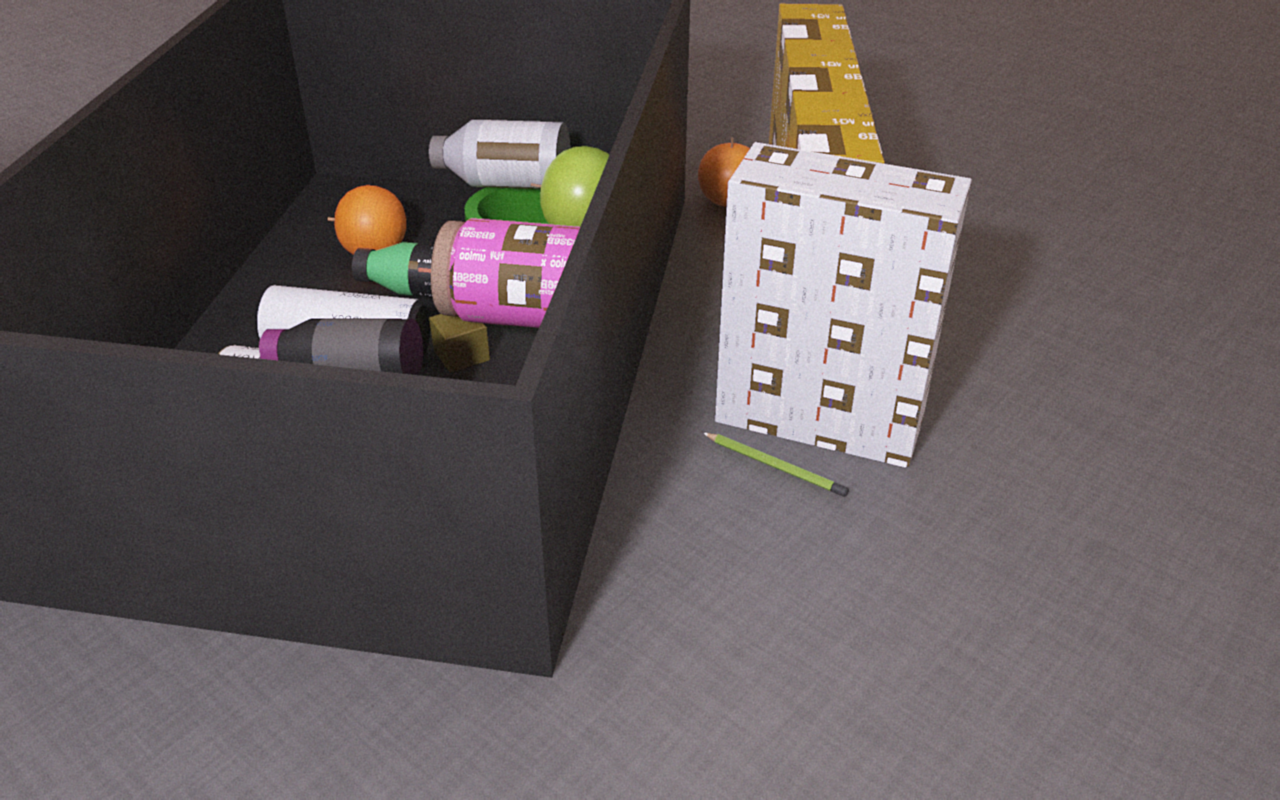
[request] Let me know the depth of point x=57, y=577. Roughly is fine.
[reply] roughly 73 cm
[request] Calculate the distance from the pencil at x=779, y=464 to the bottle at x=500, y=152. Roughly is fine.
[reply] roughly 40 cm
[request] If you measured straight from point x=479, y=202 to point x=318, y=112 with a ruler, what would you get? Roughly is fine.
[reply] roughly 23 cm
[request] I need the actual distance from the jar at x=498, y=270 to the cube at x=459, y=342, not the on-screen one. Roughly is fine.
[reply] roughly 8 cm
[request] Give the depth of the jar at x=498, y=270 relative to the camera. Roughly is fine.
[reply] roughly 88 cm
[request] Distance of the bottle at x=500, y=152 from the lens? Roughly is fine.
[reply] roughly 104 cm
[request] Find the depth of point x=1269, y=215. Roughly is fine.
[reply] roughly 115 cm
[request] Tell me which of point x=318, y=112 and point x=166, y=341 sits nearer to the lens.
[reply] point x=166, y=341
